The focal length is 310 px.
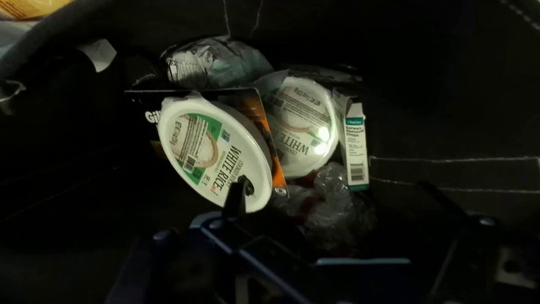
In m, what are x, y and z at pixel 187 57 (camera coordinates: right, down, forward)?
(-0.095, -0.108, 0.349)

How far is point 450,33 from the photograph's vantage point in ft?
0.603

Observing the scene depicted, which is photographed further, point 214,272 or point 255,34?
point 255,34

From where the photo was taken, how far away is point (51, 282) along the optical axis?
22.1 centimetres

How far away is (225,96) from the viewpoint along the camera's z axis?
30.8 centimetres

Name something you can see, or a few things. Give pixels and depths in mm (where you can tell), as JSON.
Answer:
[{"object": "white rice bowl", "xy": [211, 152], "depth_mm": 327}, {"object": "orange-edged pack", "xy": [276, 169]}, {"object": "small white carton", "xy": [355, 147], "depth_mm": 380}]

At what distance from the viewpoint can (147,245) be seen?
0.102m

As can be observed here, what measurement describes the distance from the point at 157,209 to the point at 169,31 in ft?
0.604

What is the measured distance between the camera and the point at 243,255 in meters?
0.090

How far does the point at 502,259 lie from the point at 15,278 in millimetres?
278

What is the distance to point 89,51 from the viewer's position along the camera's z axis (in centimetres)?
21.6

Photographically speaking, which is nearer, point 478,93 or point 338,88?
point 478,93

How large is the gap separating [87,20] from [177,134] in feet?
0.550

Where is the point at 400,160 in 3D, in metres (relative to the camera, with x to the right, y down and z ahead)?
(0.132, 0.007, 0.315)

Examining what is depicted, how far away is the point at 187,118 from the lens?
30.3 cm

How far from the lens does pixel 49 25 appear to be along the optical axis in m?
0.144

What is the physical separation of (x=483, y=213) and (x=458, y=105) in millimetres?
89

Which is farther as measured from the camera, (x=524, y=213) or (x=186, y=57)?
(x=186, y=57)
